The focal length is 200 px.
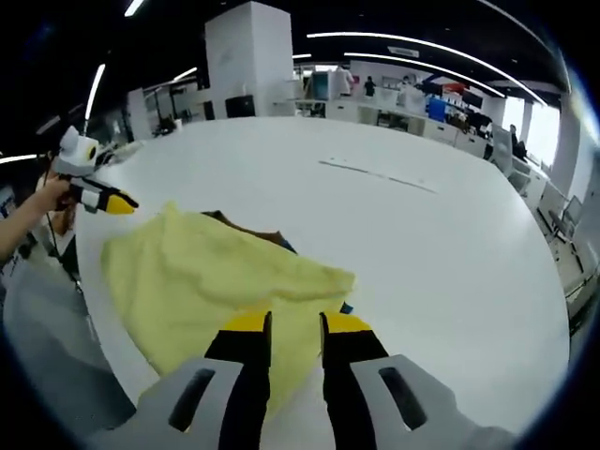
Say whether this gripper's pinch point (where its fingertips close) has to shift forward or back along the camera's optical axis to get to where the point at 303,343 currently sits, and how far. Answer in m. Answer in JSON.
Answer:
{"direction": "forward", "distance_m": 0.030}

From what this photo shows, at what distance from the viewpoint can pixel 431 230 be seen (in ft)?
0.880

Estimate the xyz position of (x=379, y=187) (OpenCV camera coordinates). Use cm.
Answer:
(16.8, -7.9, 37.5)

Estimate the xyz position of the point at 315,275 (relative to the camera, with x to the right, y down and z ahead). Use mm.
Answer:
(21, 55, 216)

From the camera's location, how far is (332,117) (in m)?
2.088

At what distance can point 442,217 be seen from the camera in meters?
0.290

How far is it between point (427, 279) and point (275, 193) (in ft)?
0.959

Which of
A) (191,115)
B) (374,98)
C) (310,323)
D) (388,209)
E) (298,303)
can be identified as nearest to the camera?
(310,323)

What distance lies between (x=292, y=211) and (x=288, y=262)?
0.113m

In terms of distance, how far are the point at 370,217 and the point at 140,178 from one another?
28.57 inches

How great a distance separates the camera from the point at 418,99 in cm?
155.8

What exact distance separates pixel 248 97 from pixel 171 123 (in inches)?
55.35

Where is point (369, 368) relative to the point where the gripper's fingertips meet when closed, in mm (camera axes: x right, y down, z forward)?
(14, -5, -75)

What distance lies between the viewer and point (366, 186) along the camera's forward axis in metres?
0.378

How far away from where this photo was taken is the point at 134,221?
1.080ft

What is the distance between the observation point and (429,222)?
0.283m

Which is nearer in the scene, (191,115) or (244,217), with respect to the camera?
(244,217)

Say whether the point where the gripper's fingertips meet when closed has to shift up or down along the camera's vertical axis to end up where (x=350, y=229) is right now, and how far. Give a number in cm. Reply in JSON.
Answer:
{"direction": "up", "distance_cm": 5.1}

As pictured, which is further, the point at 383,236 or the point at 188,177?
the point at 188,177

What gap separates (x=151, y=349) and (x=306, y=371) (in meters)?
0.165

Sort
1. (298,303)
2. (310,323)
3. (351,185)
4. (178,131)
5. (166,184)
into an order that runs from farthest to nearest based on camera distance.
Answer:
(178,131)
(166,184)
(351,185)
(298,303)
(310,323)

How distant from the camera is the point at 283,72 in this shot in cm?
249.3

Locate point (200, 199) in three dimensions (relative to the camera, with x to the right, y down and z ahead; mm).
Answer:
(-198, -55, 373)

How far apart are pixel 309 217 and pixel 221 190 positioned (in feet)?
0.679

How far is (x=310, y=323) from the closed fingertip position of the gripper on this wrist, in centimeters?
5.8

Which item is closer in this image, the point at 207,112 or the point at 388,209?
the point at 388,209

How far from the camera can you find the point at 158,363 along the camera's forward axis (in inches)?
5.13
